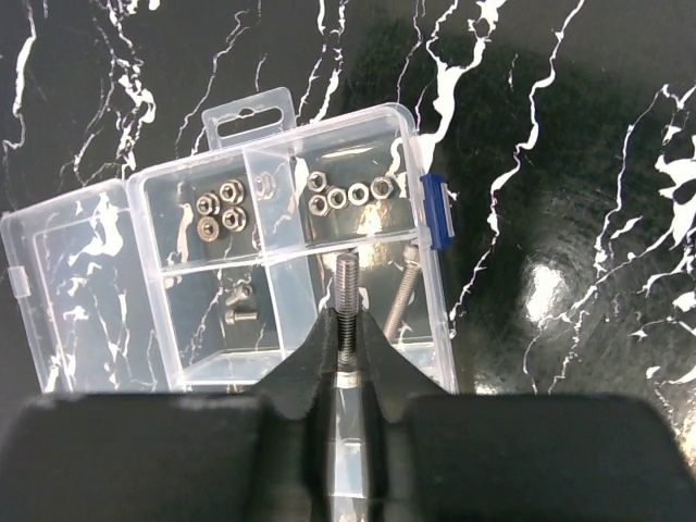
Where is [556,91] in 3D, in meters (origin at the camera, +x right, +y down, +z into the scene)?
(0.080, -0.068, 0.165)

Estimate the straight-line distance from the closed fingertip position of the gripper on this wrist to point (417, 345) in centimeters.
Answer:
5.8

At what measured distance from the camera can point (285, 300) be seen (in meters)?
0.186

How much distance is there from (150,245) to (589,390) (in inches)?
8.07

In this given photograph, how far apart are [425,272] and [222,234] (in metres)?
0.119

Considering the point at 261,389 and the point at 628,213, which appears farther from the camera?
the point at 628,213

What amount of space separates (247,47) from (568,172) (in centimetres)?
15.8

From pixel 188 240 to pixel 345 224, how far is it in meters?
0.093

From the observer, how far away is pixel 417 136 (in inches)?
7.25

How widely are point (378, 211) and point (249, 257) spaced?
0.074m

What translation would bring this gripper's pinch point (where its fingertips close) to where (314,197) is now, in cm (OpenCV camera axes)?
(-1.6, -5.1, 5.2)

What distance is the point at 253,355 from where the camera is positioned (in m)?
0.226

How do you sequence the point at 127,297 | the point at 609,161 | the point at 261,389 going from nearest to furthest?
1. the point at 261,389
2. the point at 609,161
3. the point at 127,297

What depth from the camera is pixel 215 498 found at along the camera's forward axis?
47 millimetres

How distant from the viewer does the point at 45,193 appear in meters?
0.266

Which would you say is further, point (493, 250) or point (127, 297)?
point (127, 297)

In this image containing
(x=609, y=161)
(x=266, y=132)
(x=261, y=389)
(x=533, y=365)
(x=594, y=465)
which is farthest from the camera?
(x=266, y=132)

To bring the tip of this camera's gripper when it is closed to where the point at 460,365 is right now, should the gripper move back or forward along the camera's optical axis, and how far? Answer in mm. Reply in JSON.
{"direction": "forward", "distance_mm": 45}

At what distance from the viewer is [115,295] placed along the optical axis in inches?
10.17

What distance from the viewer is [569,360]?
7.02 inches

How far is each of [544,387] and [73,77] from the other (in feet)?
0.983

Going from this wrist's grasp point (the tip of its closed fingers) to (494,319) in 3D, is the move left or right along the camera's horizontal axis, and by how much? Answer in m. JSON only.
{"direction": "right", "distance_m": 0.064}

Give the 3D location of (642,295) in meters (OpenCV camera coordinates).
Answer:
(0.114, 0.012, 0.166)

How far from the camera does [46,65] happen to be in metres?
0.250

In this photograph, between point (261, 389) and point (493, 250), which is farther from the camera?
point (493, 250)

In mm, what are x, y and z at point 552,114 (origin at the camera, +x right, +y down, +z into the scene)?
(79, -59, 166)

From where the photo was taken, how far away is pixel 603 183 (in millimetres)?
164
